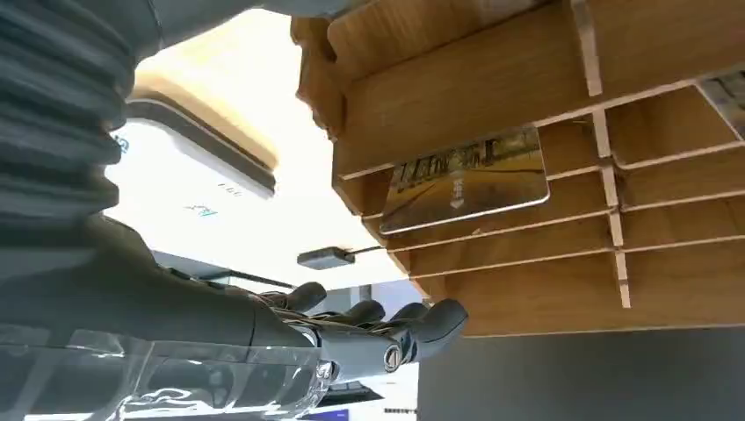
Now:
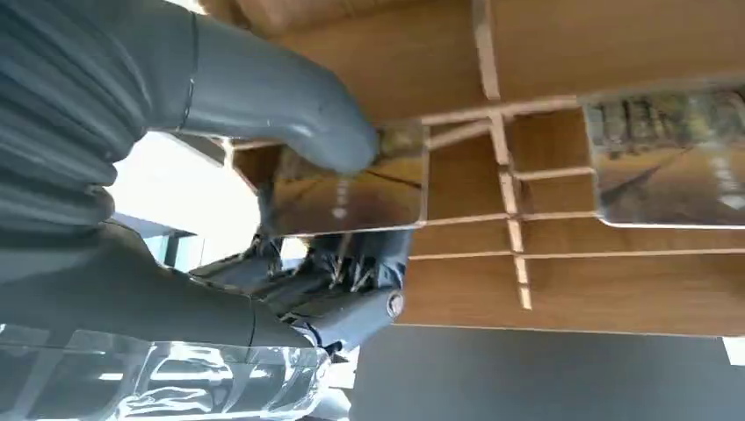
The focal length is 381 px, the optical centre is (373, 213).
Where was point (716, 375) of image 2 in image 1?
out of view
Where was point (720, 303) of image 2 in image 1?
out of view
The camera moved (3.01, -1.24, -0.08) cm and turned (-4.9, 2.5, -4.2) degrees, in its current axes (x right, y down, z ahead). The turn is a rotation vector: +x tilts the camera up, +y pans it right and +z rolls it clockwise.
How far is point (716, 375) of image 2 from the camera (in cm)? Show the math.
Same point in image 1: out of view, so can't triangulate
Depth by eye: about 23.6 cm
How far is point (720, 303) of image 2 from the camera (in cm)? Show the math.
Same point in image 1: out of view, so can't triangulate
Depth by eye: about 17.8 cm
